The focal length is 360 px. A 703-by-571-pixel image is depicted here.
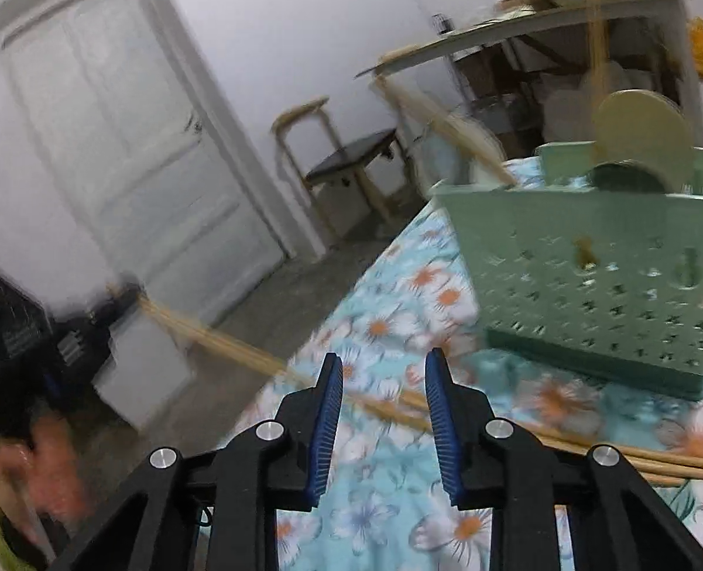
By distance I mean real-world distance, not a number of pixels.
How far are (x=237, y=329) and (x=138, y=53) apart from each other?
58.54 inches

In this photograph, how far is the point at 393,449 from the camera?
23.5 cm

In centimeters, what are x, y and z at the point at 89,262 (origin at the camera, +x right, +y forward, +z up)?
(-119.2, 131.7, 9.4)

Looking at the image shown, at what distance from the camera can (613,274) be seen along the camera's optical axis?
0.499 ft

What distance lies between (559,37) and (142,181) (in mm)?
2206

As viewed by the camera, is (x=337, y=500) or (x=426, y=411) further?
(x=426, y=411)

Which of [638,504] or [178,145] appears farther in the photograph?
[178,145]

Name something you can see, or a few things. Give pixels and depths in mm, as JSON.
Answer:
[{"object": "green perforated utensil holder", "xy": [602, 275], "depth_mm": 158}]

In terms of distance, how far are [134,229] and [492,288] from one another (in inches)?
66.48

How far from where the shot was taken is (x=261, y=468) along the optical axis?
67mm

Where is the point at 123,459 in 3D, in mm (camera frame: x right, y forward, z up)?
(-1020, 1222, -766)

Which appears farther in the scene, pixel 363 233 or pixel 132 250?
pixel 363 233

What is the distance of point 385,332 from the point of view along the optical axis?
329mm

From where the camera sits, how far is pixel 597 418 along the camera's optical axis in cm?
17.3

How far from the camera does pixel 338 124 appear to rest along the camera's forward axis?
5.762 feet

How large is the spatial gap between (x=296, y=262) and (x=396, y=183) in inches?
29.92

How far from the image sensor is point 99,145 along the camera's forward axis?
1.276 metres

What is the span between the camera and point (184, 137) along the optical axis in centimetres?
154.6
